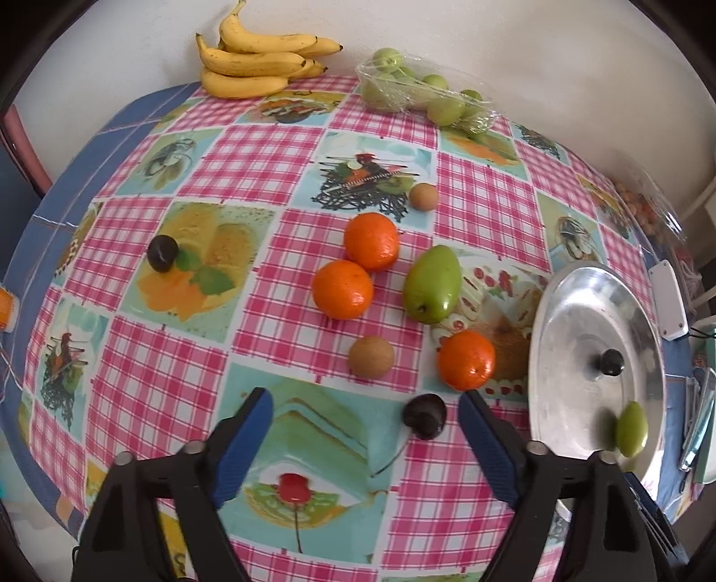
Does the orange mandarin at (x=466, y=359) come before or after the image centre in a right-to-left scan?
before

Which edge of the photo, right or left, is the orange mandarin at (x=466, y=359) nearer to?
right

